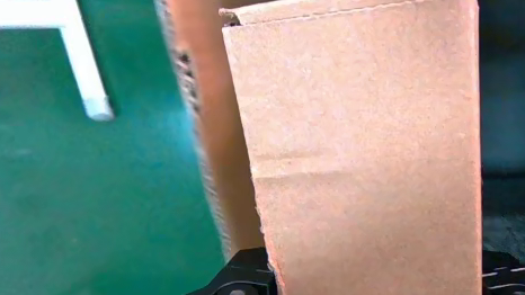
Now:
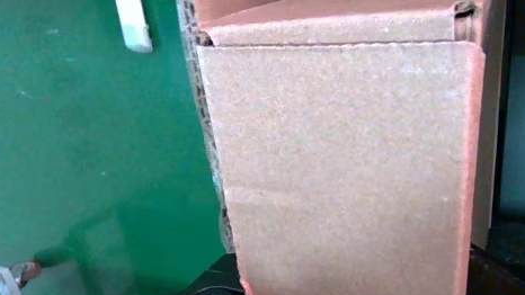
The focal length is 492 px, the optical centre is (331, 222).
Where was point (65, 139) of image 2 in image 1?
[32, 213]
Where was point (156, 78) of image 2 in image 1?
[119, 145]
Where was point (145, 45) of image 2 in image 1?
[107, 114]
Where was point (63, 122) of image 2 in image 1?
[28, 197]
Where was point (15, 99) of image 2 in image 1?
out of view
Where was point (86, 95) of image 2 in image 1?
[49, 168]
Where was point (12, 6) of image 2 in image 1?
out of view
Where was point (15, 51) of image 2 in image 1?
out of view
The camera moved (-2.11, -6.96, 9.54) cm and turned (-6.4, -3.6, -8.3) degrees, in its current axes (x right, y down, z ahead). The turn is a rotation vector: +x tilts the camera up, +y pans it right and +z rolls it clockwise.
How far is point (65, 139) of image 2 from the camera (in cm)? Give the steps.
Match in image 1: (32, 213)
Lens distortion: small
With the camera's turn undone = (32, 213) rotated by (6.4, 3.6, 8.3) degrees = (77, 119)
Disparity in y = 119 - 139 = -20 px
Pixels from centre = 119 - 222 = -103 px
Depth = (focal length * move down - pixels from centre * move ahead) / disparity = (492 * (-6.96) - (-103) * 9.54) / (-20) = (-3424.32 - (-982.62)) / (-20) = -2441.7 / (-20) = 122.1 cm
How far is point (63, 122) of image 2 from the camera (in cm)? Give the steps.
Match in image 1: (28, 197)
Lens distortion: small
With the camera's turn undone = (28, 197) rotated by (6.4, 3.6, 8.3) degrees = (75, 103)
Disparity in y = 103 - 122 = -19 px
Pixels from centre = 103 - 222 = -119 px
Depth = (focal length * move down - pixels from centre * move ahead) / disparity = (492 * (-6.96) - (-119) * 9.54) / (-19) = (-3424.32 - (-1135.26)) / (-19) = -2289.06 / (-19) = 120.5 cm
